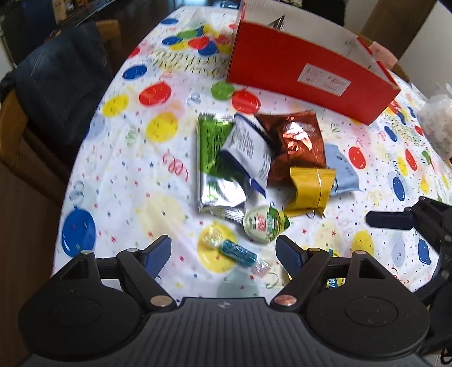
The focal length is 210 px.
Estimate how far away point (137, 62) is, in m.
0.29
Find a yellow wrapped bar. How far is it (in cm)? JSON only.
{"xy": [311, 192], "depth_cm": 20.1}
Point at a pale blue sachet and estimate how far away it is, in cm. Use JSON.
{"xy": [340, 172], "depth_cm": 23.1}
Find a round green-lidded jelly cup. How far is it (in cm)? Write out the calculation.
Location: (261, 223)
Edge pixels: (247, 237), (277, 210)
Apparent size = sqrt((277 - 247)^2 + (237 - 210)^2) = 40 px
Actual size ≈ 4.0 cm
Distance from the camera = focal length * actual size / apparent size = 210 * 4.0 / 40 = 21.0 cm
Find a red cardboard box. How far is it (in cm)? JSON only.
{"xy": [297, 73], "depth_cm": 25.6}
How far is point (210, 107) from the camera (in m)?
0.26
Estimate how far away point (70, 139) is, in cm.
35.8
